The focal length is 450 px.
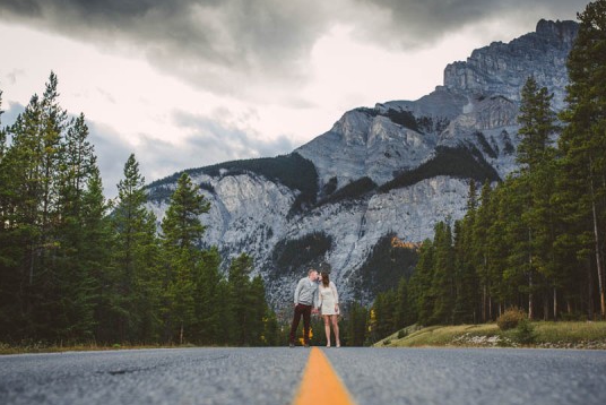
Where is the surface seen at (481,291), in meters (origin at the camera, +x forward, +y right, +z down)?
(55.49, 22.04, 10.99)

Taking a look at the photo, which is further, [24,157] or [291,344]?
[24,157]

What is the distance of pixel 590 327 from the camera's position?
57.9 ft

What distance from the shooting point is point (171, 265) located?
35823 millimetres

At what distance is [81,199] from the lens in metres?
31.9

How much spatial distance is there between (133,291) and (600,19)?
109 ft

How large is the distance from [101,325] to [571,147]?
32847 mm

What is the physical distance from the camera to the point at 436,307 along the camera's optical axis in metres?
58.3

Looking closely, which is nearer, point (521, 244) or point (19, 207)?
point (19, 207)

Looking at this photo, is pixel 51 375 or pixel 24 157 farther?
pixel 24 157

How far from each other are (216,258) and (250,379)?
44.9 metres

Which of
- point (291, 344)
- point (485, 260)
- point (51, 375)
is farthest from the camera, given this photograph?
point (485, 260)

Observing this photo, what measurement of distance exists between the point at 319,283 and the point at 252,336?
48.6m

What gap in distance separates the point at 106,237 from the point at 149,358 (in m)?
26.5

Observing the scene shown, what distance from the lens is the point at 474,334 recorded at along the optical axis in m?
30.2

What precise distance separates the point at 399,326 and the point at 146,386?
79500 mm

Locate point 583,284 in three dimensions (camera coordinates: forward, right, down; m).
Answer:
(36.14, 22.77, 6.64)

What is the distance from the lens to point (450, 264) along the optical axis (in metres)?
57.9

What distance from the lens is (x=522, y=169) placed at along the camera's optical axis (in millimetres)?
39868

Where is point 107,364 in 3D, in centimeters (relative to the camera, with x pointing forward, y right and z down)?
(565, -240, 200)

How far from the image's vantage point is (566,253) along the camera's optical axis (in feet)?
98.1

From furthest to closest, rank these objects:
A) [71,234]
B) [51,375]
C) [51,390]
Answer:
[71,234] > [51,375] > [51,390]

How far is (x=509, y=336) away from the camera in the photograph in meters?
24.7
